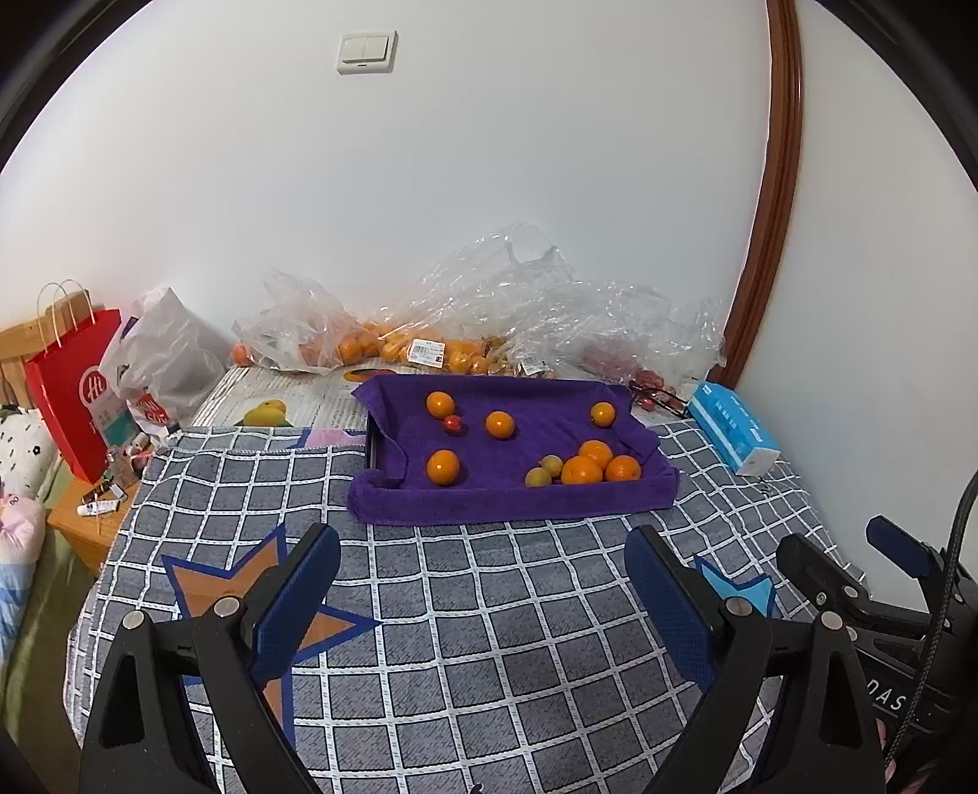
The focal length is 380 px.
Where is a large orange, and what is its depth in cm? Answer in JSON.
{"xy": [579, 469], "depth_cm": 36.7}
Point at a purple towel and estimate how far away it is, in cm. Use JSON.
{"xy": [551, 411], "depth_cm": 50.4}
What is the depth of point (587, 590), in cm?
29.3
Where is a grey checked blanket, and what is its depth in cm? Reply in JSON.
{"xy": [514, 666], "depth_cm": 22.9}
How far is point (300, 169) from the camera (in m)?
0.427
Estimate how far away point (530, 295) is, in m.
0.556
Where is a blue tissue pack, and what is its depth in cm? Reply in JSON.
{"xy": [738, 437], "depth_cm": 44.0}
